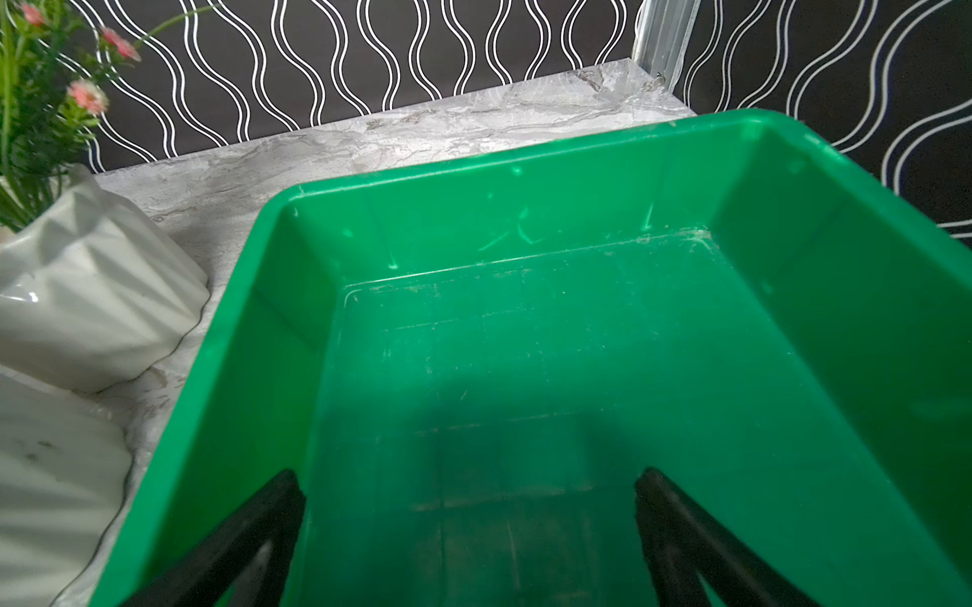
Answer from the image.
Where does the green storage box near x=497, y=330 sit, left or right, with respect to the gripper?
Right.
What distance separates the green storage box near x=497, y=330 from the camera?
6.9 inches.
